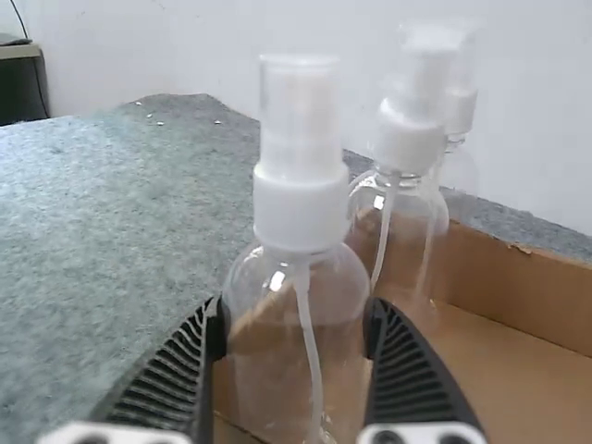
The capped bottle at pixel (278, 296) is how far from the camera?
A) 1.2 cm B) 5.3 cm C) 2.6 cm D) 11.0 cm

D) 11.0 cm

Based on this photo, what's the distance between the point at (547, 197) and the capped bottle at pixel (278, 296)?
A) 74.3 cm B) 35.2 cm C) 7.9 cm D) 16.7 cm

B) 35.2 cm

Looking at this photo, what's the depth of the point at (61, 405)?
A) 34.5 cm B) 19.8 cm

B) 19.8 cm

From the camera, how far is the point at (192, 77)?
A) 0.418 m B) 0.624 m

B) 0.624 m

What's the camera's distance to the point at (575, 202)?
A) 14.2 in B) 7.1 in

A) 14.2 in

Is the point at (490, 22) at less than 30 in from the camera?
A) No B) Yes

B) Yes

